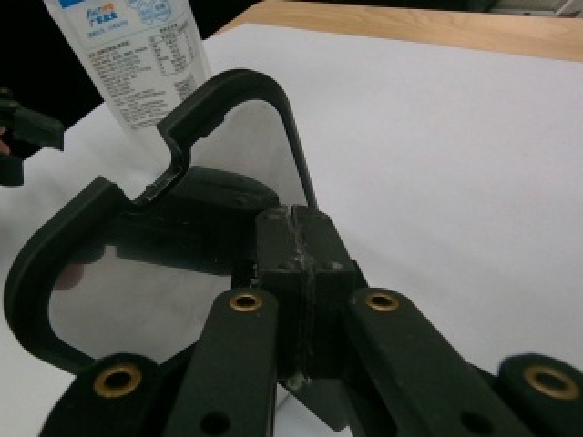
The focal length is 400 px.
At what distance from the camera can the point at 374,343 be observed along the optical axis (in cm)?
6.3

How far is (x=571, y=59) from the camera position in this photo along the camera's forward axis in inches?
12.71

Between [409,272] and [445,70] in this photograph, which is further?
[445,70]

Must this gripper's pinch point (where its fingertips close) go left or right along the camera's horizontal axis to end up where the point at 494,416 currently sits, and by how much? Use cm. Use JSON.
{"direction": "right", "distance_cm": 2.5}

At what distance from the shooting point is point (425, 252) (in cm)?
22.7

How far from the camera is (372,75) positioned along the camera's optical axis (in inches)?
13.95

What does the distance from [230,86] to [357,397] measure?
0.073 m

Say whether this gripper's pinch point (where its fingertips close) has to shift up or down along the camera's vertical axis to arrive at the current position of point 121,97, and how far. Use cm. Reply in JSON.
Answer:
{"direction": "up", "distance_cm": 9.8}

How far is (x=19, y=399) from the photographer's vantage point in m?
0.237

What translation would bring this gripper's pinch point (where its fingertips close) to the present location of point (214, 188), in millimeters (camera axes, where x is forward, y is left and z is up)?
(-12, 19, 14)

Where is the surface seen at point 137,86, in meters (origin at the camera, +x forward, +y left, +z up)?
(0.282, 0.113, 0.097)

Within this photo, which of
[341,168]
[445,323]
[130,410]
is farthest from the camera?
[341,168]

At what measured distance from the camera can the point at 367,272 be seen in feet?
0.750

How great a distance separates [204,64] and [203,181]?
0.731 feet

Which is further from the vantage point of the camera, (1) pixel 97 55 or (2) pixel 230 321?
(1) pixel 97 55

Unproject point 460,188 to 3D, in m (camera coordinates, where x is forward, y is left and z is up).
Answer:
(0.249, -0.101, 0.018)

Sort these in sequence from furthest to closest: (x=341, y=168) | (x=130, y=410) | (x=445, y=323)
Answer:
(x=341, y=168) > (x=445, y=323) > (x=130, y=410)

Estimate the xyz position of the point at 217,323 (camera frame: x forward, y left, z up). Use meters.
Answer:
(0.066, 0.013, -0.018)

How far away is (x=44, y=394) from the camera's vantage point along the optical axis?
23.4cm

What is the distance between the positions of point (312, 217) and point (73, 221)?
0.059m

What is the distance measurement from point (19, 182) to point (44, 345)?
231 mm

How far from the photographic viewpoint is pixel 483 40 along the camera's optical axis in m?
0.371

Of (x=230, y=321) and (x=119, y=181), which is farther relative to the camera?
(x=119, y=181)

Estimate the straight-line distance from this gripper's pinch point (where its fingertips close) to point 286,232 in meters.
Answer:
0.017

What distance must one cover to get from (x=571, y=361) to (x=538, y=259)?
5.1cm

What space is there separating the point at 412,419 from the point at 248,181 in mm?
78

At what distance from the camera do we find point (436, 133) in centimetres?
28.5
